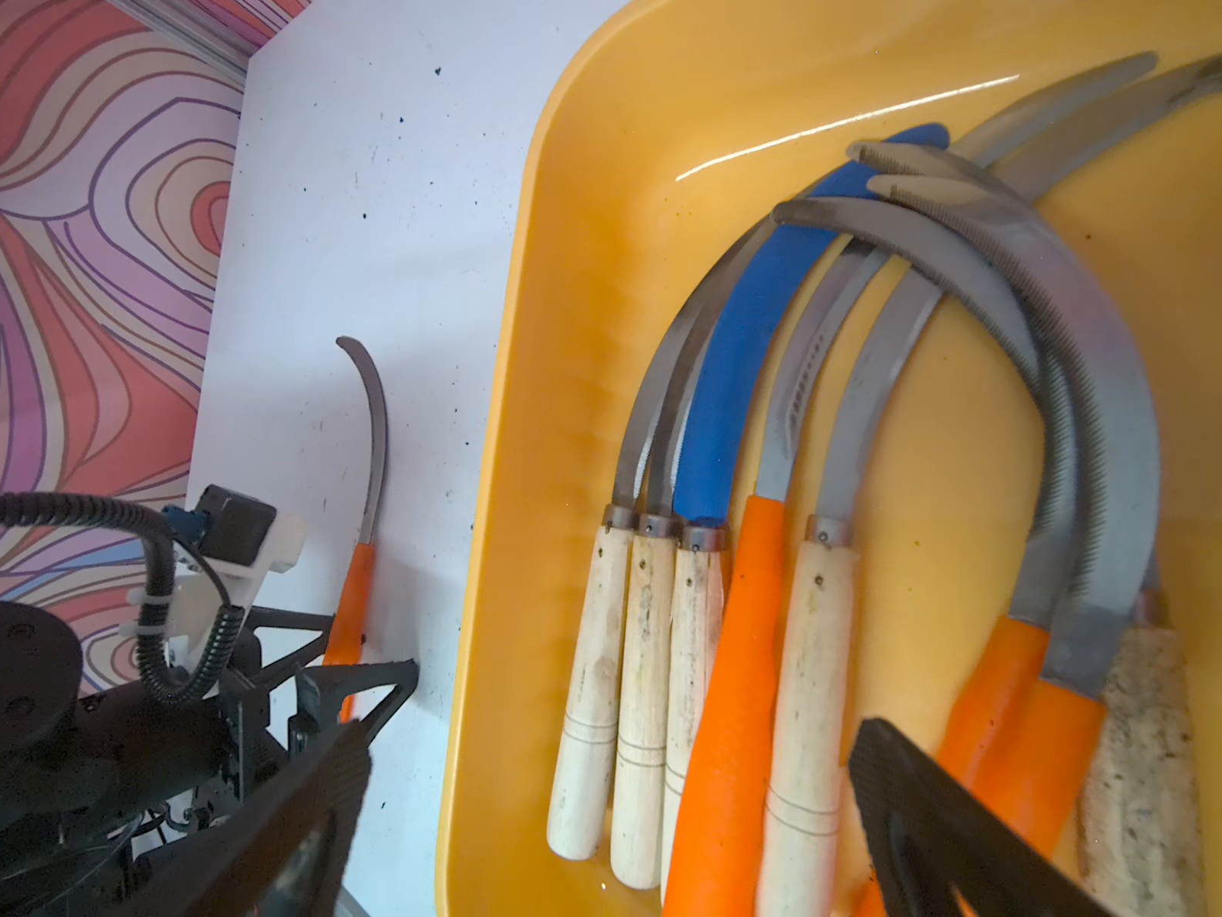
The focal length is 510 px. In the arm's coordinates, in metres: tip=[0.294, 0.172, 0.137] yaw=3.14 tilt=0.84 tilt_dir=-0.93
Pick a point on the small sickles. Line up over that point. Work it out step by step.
Small sickles: at (809, 636)
Where the gripper would land: (781, 663)
Error right in the image ≈ 0.010 m
Error up in the image ≈ 0.009 m
Image right, in the arm's axes = (cos(yaw), sin(yaw)) = (cos(3.14), sin(3.14)) = (-1.000, 0.002)
Image up, in the arm's axes = (-sin(yaw), cos(yaw)) = (-0.002, -1.000)
Move = error right × image right + error up × image up = 0.010 × (-1.000, 0.002) + 0.009 × (-0.002, -1.000) = (-0.010, -0.009) m
Target = tip + move = (0.294, 0.172) + (-0.010, -0.009) = (0.284, 0.163) m
Distance to move = √((-0.010)² + (-0.009)²) = 0.013 m
Lined up before moving (within 0.02 m)? 0.013 < 0.02, so yes
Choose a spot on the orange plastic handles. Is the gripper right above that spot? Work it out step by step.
Orange plastic handles: at (732, 713)
Where the gripper would land: (781, 663)
Error right in the image ≈ -0.018 m
Error up in the image ≈ -0.017 m
Image right, in the arm's axes = (cos(yaw), sin(yaw)) = (cos(3.14), sin(3.14)) = (-1.000, 0.002)
Image up, in the arm's axes = (-sin(yaw), cos(yaw)) = (-0.002, -1.000)
Move = error right × image right + error up × image up = -0.018 × (-1.000, 0.002) + (-0.017) × (-0.002, -1.000) = (0.018, 0.017) m
Target = tip + move = (0.294, 0.172) + (0.018, 0.017) = (0.312, 0.189) m
Distance to move = √(0.018² + 0.017²) = 0.025 m
Lined up (within 0.02 m)? 0.025 ≥ 0.02, so no
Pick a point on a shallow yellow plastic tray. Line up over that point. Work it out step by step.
Shallow yellow plastic tray: at (565, 333)
Where the gripper would land: (781, 663)
Error right in the image ≈ -0.082 m
Error up in the image ≈ 0.123 m
Image right, in the arm's axes = (cos(yaw), sin(yaw)) = (cos(3.14), sin(3.14)) = (-1.000, 0.002)
Image up, in the arm's axes = (-sin(yaw), cos(yaw)) = (-0.002, -1.000)
Move = error right × image right + error up × image up = -0.082 × (-1.000, 0.002) + 0.123 × (-0.002, -1.000) = (0.082, -0.123) m
Target = tip + move = (0.294, 0.172) + (0.082, -0.123) = (0.376, 0.049) m
Distance to move = √(0.082² + (-0.123)²) = 0.148 m
Lined up before moving (within 0.02 m)? 0.148 ≥ 0.02, so no
